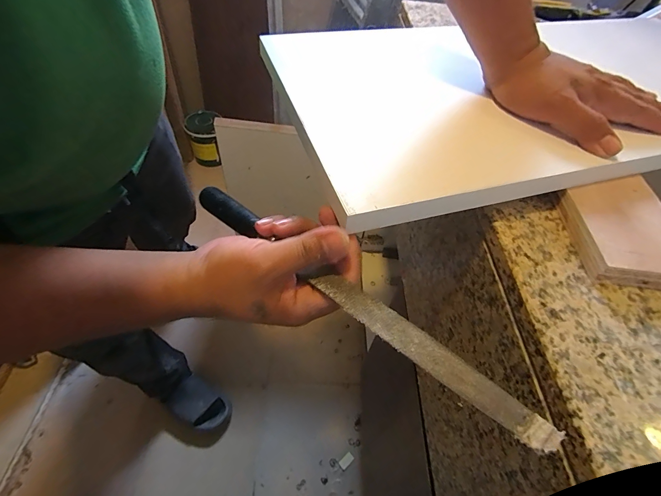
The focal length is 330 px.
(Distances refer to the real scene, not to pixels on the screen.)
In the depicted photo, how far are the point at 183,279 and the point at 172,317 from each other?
29 mm

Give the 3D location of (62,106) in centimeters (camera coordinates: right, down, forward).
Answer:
(-17.3, -9.1, 21.3)

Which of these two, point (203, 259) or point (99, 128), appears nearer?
point (203, 259)

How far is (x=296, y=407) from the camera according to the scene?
995mm

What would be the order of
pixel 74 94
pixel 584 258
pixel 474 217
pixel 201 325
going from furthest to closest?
pixel 201 325, pixel 474 217, pixel 584 258, pixel 74 94

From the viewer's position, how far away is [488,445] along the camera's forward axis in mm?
264

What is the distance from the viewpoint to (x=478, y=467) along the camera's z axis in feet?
0.906

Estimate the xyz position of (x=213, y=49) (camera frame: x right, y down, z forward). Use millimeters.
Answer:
(-520, -882, 1462)

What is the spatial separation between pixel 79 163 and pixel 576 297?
40.1 cm

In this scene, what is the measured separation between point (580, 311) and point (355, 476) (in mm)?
882

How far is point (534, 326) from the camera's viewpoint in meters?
0.218

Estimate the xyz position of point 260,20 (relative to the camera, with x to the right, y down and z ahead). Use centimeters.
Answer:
(-29.1, -94.4, 137.0)

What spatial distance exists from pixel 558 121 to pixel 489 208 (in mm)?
96

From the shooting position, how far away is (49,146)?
228 mm

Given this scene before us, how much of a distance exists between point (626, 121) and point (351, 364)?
93.8cm

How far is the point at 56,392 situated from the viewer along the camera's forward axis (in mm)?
948

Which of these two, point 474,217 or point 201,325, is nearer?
point 474,217

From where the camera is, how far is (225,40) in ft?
4.732

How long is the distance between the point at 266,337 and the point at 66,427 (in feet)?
1.930

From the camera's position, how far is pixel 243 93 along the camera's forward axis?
60.88 inches

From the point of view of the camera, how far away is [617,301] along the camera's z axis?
0.767ft

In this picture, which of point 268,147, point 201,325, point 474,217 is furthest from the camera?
point 201,325

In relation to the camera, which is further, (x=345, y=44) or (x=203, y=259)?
(x=345, y=44)
